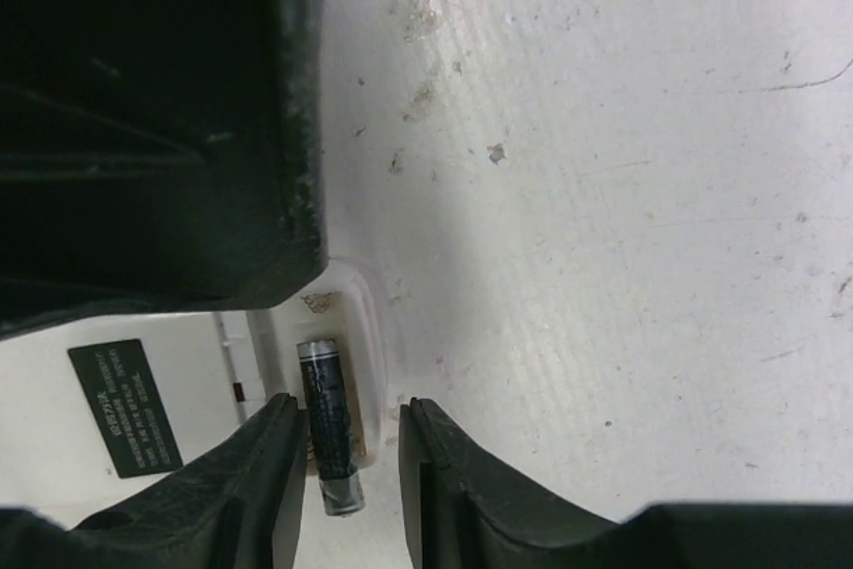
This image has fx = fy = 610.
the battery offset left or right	0.2 in to the left.
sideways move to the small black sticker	2.1 in to the left.
